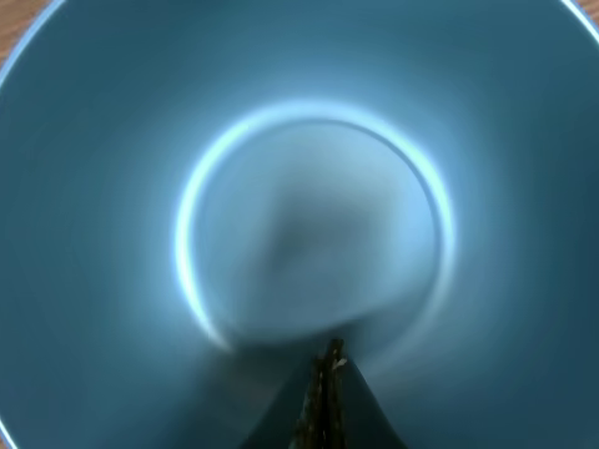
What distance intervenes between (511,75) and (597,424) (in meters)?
0.092

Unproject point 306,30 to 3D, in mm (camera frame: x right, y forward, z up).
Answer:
(2, 132, 63)

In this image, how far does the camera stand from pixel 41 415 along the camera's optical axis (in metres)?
0.108

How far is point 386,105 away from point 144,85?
81 millimetres

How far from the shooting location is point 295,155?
0.156 metres

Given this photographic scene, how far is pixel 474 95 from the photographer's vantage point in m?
0.124

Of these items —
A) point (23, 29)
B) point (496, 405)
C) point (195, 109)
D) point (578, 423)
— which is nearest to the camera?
point (578, 423)

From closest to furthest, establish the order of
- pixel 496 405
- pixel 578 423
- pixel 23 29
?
pixel 578 423, pixel 496 405, pixel 23 29

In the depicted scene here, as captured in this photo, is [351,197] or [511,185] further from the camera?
[351,197]

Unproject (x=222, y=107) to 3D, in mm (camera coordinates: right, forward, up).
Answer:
(-27, 148, 42)

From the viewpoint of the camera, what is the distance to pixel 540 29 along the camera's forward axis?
95mm

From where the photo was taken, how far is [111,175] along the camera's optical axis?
135mm

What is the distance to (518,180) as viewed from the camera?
0.124 m

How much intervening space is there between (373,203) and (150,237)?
8.3 centimetres

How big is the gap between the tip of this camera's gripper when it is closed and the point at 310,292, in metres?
0.062

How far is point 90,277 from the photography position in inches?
5.20

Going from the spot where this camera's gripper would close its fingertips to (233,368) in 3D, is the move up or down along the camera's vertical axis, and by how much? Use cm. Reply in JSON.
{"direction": "down", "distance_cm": 2.0}

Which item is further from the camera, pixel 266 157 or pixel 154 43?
pixel 266 157

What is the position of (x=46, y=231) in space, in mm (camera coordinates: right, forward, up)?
(-71, 120, -2)

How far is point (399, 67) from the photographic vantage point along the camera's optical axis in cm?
13.4

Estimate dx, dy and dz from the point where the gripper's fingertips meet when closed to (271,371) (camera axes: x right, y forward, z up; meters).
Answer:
(-0.017, 0.060, -0.022)

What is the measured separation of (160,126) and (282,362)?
3.79 inches

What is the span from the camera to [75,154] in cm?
12.2

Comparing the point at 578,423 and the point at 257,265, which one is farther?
the point at 257,265

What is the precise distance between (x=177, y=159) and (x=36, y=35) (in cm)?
5.8

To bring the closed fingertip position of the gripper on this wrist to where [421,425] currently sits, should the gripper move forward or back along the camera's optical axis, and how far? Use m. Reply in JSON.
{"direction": "forward", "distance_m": 0.028}

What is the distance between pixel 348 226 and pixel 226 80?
6.8 cm
